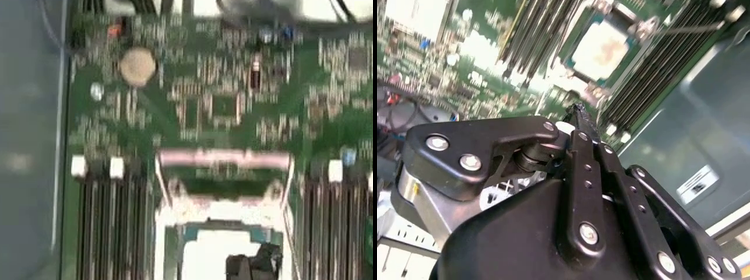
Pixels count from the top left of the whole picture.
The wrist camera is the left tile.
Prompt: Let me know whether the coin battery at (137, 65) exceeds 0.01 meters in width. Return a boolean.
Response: True

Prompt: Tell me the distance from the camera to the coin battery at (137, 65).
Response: About 0.257 meters

